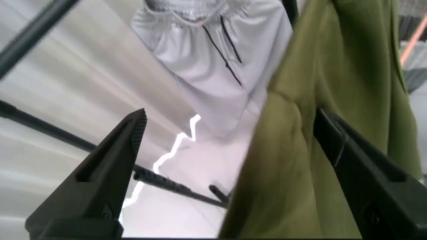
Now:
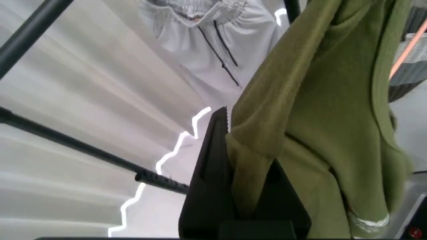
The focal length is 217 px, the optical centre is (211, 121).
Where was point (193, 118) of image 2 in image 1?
[190, 119]
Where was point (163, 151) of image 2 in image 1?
[160, 152]
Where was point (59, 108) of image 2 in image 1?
[59, 107]
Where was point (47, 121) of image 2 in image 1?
[47, 119]
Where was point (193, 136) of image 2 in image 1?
[190, 138]
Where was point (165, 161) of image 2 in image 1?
[163, 162]
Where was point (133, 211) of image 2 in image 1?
[129, 210]
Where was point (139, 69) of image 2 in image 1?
[140, 71]
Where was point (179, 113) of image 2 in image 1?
[177, 114]
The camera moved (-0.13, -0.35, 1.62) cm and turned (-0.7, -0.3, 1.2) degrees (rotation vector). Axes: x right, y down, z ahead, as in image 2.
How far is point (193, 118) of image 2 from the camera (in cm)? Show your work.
Same point in image 1: (190, 119)
Lens distortion: small
Corrected for the turn = (190, 119) rotated by (0.7, 0.3, -1.2) degrees = (191, 117)
Parallax in x = 191 − 193 = -2 px, too small to triangulate
Estimated depth ≈ 155.1 cm
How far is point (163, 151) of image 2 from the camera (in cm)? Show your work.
Same point in image 1: (160, 152)
Lens distortion: small
Corrected for the turn = (160, 152) rotated by (0.7, 0.3, -1.2) degrees = (162, 150)
Parallax in x = 162 − 163 = -1 px, too small to triangulate
Estimated depth ≈ 150.7 cm
